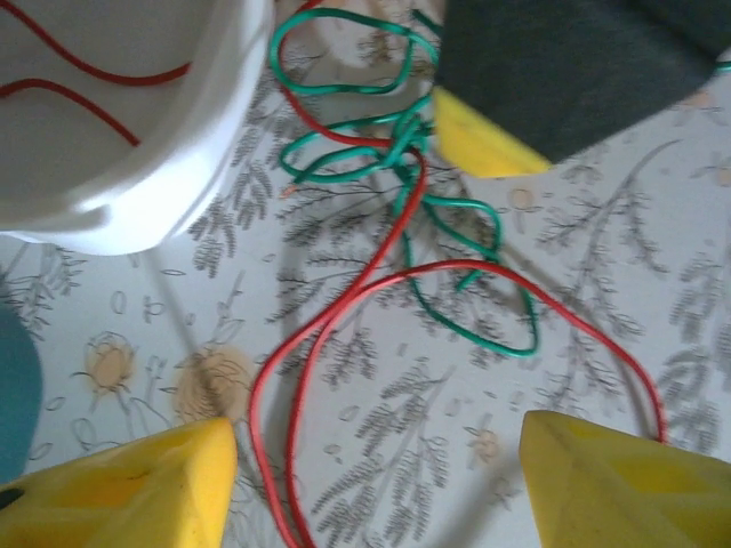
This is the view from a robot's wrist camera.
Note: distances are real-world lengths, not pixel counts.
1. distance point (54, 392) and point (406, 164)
6.0 inches
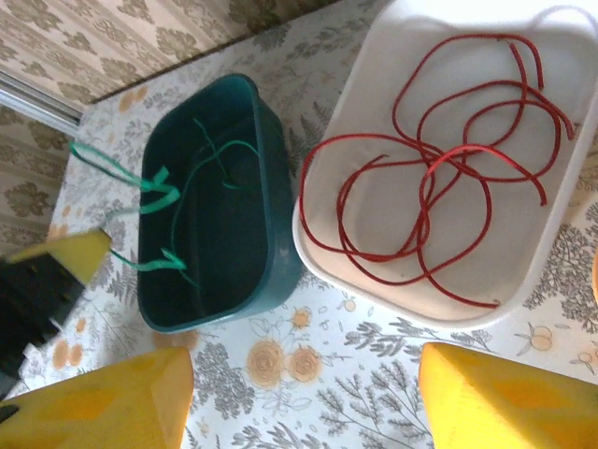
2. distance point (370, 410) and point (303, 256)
5.0 inches
